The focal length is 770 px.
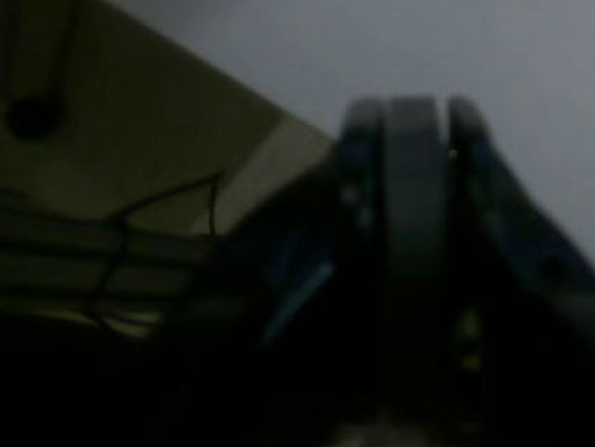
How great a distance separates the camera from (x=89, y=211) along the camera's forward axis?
4.070ft

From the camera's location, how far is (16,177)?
131.6 centimetres

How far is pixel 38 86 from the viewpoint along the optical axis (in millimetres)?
1307

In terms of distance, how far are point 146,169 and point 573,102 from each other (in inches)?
41.03

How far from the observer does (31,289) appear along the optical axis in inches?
20.07

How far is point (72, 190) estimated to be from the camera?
4.133ft

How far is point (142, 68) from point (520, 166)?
42.82 inches

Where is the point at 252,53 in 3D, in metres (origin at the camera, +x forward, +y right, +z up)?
(0.260, -0.014, 0.057)

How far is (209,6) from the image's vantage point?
271mm

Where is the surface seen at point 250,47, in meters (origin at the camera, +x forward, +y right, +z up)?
(0.261, -0.015, 0.059)

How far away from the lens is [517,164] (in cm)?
21.3

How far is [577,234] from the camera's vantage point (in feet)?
0.668

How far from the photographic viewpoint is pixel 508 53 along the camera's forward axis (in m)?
0.219

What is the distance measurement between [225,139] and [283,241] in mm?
1074

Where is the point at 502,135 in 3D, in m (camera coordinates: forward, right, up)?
(0.216, 0.060, 0.026)
